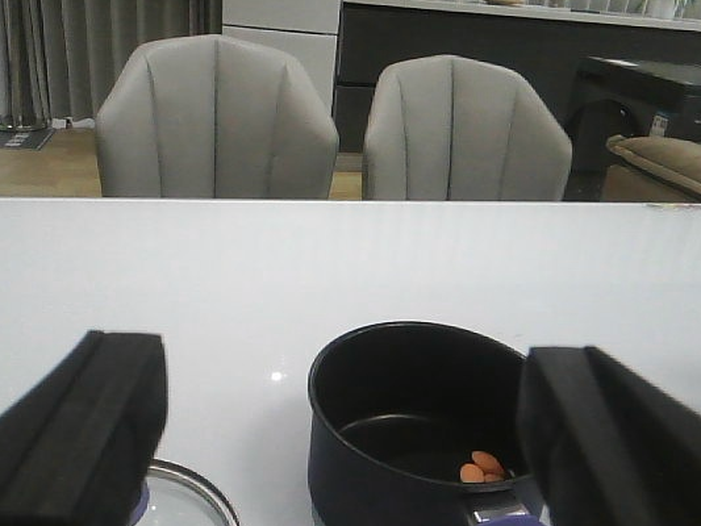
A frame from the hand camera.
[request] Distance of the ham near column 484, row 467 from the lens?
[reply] roughly 48 cm
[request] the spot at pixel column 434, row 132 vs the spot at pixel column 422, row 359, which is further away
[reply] the spot at pixel column 434, row 132
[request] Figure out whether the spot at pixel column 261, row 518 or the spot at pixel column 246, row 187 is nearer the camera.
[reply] the spot at pixel column 261, row 518
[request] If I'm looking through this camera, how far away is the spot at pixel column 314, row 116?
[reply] roughly 132 cm
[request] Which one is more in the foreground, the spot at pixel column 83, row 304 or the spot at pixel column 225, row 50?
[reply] the spot at pixel column 83, row 304
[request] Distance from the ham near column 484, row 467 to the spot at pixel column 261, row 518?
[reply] roughly 16 cm
